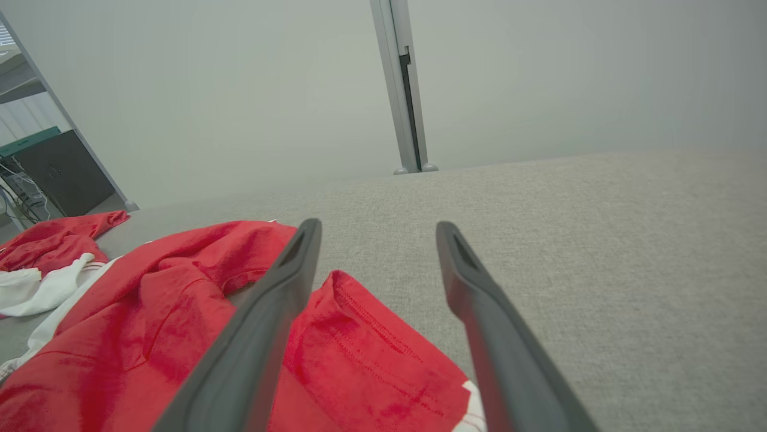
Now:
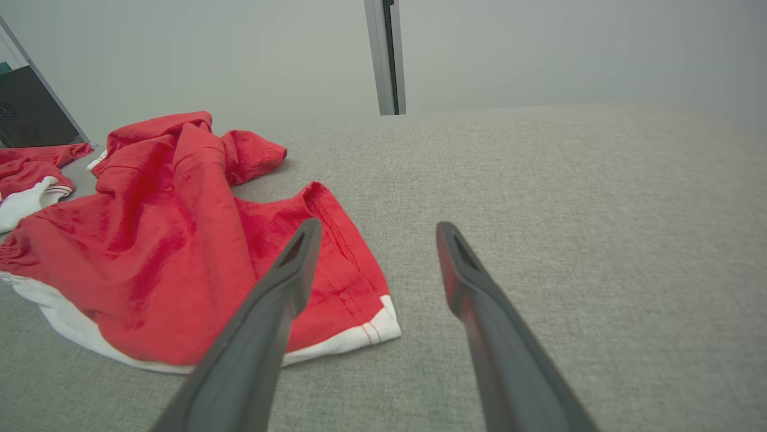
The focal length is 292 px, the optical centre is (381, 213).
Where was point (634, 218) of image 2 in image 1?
[702, 304]
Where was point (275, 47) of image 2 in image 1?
[300, 109]
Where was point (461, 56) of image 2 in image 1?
[479, 106]
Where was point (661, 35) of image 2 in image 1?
[687, 71]
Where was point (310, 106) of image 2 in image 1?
[333, 161]
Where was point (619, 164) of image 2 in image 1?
[672, 232]
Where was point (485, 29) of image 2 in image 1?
[502, 79]
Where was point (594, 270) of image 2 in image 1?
[667, 378]
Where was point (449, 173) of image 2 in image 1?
[484, 248]
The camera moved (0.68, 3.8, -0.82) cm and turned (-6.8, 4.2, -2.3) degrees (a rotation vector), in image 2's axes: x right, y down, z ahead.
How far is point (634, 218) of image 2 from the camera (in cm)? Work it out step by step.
Same point in image 1: (702, 304)
Lens distortion: too large to triangulate
Depth by eye ≈ 18.9 cm
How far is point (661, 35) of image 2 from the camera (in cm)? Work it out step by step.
Same point in image 1: (687, 71)
Lens distortion: too large to triangulate
Depth by eye ≈ 50.2 cm
